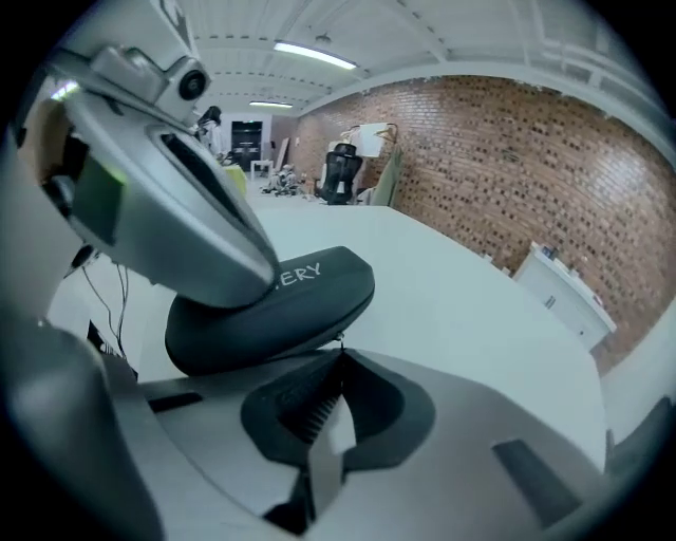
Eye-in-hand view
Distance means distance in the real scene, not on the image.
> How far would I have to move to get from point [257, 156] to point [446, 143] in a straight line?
347.5 in
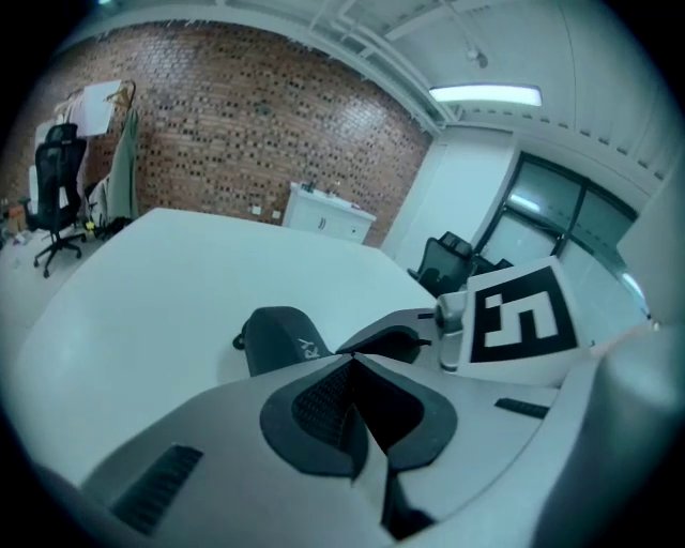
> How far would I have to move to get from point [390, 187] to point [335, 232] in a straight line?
49.8 in
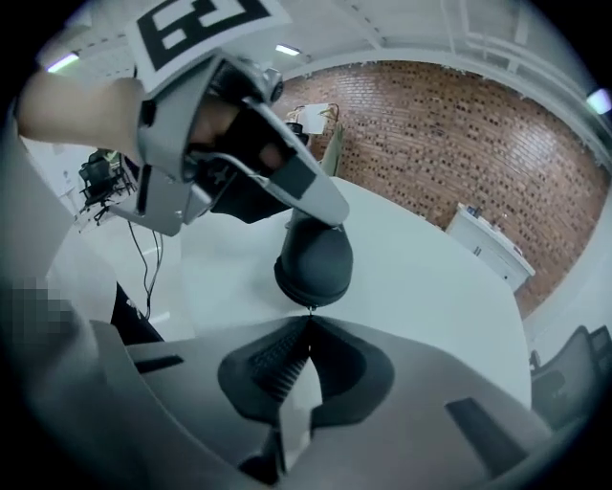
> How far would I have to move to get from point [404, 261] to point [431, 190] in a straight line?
74.8 in
